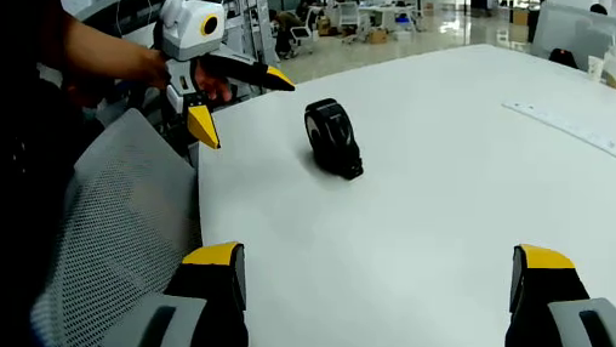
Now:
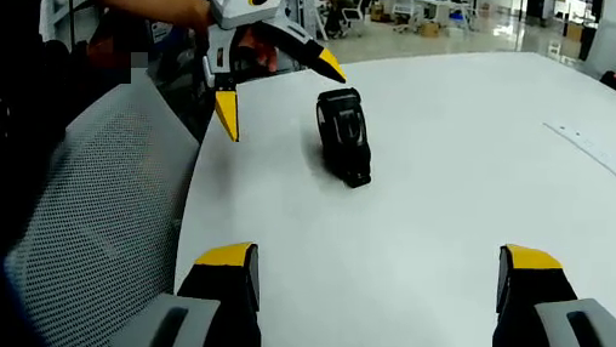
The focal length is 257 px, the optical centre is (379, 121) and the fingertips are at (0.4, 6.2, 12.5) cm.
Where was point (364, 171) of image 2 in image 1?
[357, 164]
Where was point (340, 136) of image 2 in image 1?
[333, 138]
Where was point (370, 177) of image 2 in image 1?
[362, 169]
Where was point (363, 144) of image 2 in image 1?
[351, 143]
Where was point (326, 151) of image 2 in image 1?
[317, 154]
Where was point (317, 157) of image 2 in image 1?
[310, 160]
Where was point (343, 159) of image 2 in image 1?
[336, 157]
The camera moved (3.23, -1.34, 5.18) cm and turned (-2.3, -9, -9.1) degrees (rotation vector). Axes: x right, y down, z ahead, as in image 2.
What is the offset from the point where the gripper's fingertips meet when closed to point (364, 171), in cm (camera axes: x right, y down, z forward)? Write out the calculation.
Match in image 1: (357, 164)
Lens distortion: small
Without the rotation = (357, 164) rotated by (2.3, 9, 9.1) degrees = (392, 153)
Parallax in x = 392 - 364 = 28 px
Pixels from centre = 392 - 379 = 13 px
Depth = (focal length * move right - pixels from centre * move ahead) / parallax = (257 * 3.23 - 13 * 5.18) / 28 = (830.11 - 67.34) / 28 = 762.77 / 28 = 27.2 cm
Right of the camera = (x - centre x) * depth / focal length = (364 - 379) * 27.2 / 257 = -1.6 cm
Down from the camera = (y - centre y) * depth / focal length = (171 - 121) * 27.2 / 257 = 5.3 cm
From the fingertips = (right, down, depth) - fingertips = (-1.6, 5.3, 27.2) - (0.4, 6.2, 12.5) = (-2.0, -0.9, 14.7) cm
Between the fingers? no
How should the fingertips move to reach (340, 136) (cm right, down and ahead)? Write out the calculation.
Match in image 1: (333, 138)
Lens distortion: small
Without the rotation = (333, 138) rotated by (2.3, 9, 9.1) degrees = (372, 123)
Parallax in x = 372 - 340 = 32 px
Pixels from centre = 372 - 379 = -7 px
Depth = (focal length * move right - pixels from centre * move ahead) / parallax = (257 * 3.23 - (-7) * 5.18) / 32 = (830.11 - (-36.26)) / 32 = 866.37 / 32 = 27.1 cm
Right of the camera = (x - centre x) * depth / focal length = (340 - 379) * 27.1 / 257 = -4.1 cm
Down from the camera = (y - centre y) * depth / focal length = (136 - 121) * 27.1 / 257 = 1.6 cm
From the fingertips = (right, down, depth) - fingertips = (-4.1, 1.6, 27.1) - (0.4, 6.2, 12.5) = (-4.5, -4.6, 14.6) cm
Between the fingers? no
